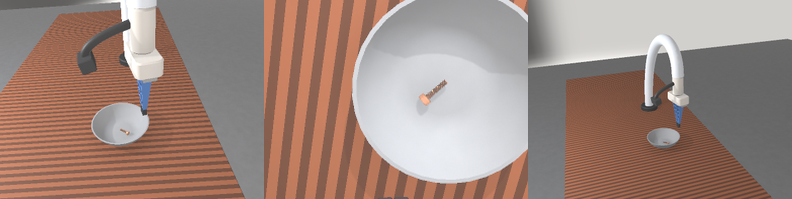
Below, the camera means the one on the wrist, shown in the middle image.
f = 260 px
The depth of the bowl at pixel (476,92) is 21.5 cm.
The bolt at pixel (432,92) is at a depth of 20.8 cm.
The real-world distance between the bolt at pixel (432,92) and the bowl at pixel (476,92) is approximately 3.8 cm.
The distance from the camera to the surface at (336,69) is 21.2 cm.
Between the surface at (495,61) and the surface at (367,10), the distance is 10.8 cm.
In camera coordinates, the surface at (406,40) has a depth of 19.7 cm.
